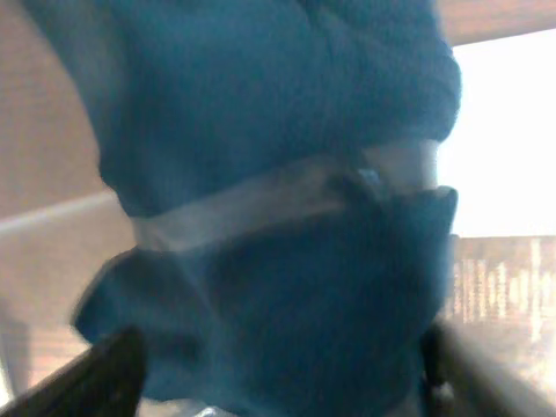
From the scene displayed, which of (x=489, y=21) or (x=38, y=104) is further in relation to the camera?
(x=38, y=104)

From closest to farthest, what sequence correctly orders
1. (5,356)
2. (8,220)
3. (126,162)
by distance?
(126,162), (8,220), (5,356)

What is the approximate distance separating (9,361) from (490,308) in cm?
28.8

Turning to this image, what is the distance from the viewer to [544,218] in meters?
0.15

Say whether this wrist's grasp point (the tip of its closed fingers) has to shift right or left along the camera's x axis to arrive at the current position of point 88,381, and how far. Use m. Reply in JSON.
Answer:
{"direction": "left", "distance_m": 0.030}

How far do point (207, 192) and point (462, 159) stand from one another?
0.333ft

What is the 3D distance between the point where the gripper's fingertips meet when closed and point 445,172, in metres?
0.10

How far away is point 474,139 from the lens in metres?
0.15

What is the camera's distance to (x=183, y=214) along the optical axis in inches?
6.13

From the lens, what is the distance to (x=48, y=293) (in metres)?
0.23

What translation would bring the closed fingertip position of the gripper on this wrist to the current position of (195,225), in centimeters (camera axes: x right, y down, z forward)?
(-3.1, -2.8, 5.8)

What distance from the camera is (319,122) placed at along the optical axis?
5.66 inches

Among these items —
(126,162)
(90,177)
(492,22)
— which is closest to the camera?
(492,22)

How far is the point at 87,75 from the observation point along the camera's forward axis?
0.581 feet

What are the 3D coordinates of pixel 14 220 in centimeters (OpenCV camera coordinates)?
(-16.2, 0.8, 22.4)

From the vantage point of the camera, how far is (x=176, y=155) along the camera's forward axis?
155 millimetres

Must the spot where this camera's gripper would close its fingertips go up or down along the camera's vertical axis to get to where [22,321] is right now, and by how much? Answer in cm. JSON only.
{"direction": "down", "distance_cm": 3.9}

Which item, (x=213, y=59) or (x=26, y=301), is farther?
(x=26, y=301)

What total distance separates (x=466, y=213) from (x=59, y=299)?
22.7 cm

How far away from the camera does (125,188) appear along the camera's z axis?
0.17 m

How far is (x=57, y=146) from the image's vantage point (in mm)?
205

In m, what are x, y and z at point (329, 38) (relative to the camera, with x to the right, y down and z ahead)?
(0.019, -0.064, 0.141)

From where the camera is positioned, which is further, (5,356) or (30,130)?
(5,356)

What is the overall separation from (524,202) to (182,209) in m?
0.14

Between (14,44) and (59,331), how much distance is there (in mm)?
171

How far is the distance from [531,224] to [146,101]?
16.4 centimetres

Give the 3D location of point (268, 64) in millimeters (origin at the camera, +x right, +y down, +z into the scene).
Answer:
(-4, -55, 143)
